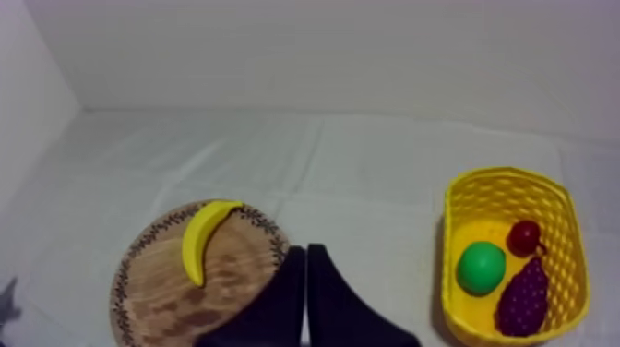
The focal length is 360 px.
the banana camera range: 51.9 cm
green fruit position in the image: 482,268
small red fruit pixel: 526,237
